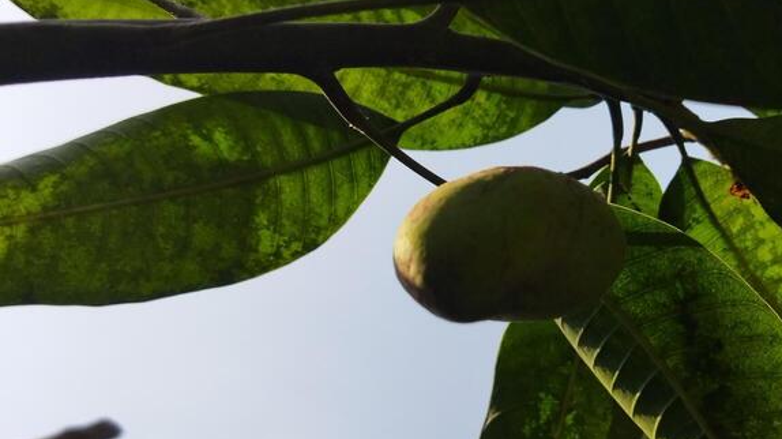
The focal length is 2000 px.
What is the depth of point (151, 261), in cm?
64.4
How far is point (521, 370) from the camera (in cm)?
73.7
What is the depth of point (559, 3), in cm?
49.6
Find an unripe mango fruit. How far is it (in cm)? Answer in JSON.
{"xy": [510, 247], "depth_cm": 59.3}
